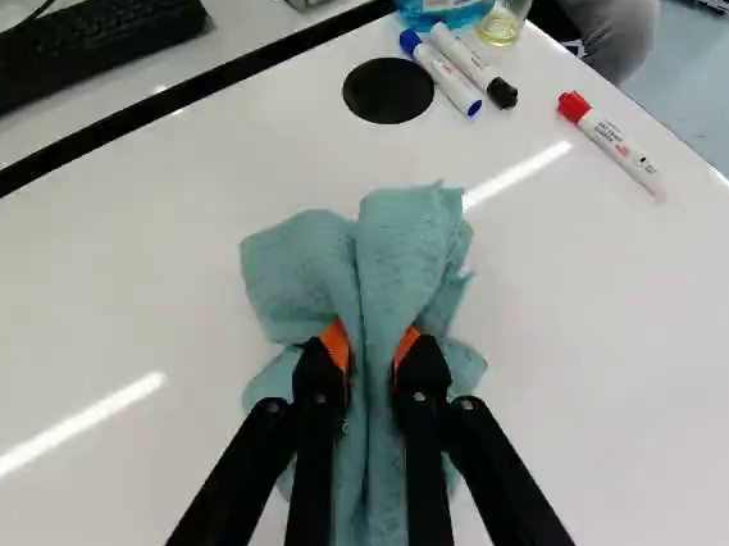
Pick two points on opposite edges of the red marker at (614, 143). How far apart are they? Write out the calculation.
Physical size: about 11.5 cm
Endpoints: (561, 96), (662, 185)
Size in pixels = sqrt((662 - 561)^2 + (185 - 96)^2) = 135 px
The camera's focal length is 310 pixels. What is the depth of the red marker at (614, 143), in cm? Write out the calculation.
Depth = focal length * physical size / size in pixels = 310 * 11.5 / 135 = 26.4 cm
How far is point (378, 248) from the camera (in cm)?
13.8
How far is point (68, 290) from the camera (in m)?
0.235
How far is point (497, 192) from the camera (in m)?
0.259
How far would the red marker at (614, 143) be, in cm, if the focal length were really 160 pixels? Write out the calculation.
Depth = focal length * physical size / size in pixels = 160 * 11.5 / 135 = 13.6 cm
